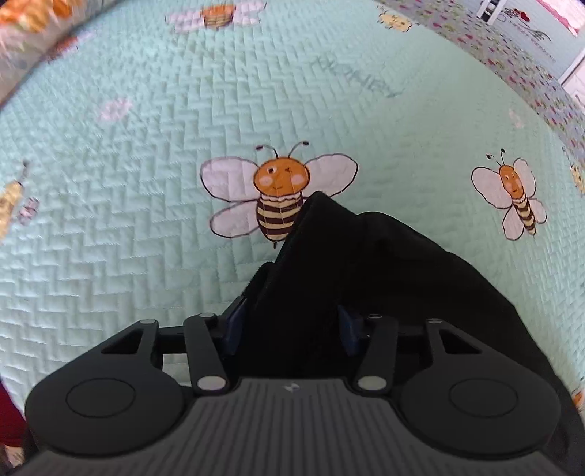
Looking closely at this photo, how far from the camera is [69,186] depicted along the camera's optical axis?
0.709ft

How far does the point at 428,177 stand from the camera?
0.905ft

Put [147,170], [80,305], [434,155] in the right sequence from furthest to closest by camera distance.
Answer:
[434,155], [147,170], [80,305]

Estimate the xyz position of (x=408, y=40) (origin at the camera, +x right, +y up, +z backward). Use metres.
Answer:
(0.229, 0.400, -0.403)

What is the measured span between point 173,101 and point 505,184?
0.451 m

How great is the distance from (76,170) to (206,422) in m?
0.310

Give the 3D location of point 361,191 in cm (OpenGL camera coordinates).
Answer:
(6.4, 4.7, -25.7)

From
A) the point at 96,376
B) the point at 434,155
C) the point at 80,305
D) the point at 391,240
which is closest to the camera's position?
the point at 96,376

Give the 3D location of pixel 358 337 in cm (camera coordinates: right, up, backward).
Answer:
(2.3, -3.5, -9.3)

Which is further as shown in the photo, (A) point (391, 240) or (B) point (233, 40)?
(B) point (233, 40)

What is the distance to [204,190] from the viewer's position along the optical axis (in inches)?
9.34

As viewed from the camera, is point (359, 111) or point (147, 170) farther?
point (359, 111)

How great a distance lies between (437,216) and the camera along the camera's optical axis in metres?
0.259

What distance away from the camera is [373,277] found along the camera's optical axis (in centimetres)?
14.4

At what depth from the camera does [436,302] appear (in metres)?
0.144

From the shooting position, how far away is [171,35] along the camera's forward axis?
0.320 m

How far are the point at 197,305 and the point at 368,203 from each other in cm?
17.9

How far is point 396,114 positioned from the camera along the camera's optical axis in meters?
0.306

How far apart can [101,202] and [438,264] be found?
289mm

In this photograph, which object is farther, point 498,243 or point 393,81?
point 393,81

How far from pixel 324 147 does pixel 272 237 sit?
0.113 meters

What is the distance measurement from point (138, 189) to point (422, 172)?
11.77 inches

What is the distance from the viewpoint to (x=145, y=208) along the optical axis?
223 mm
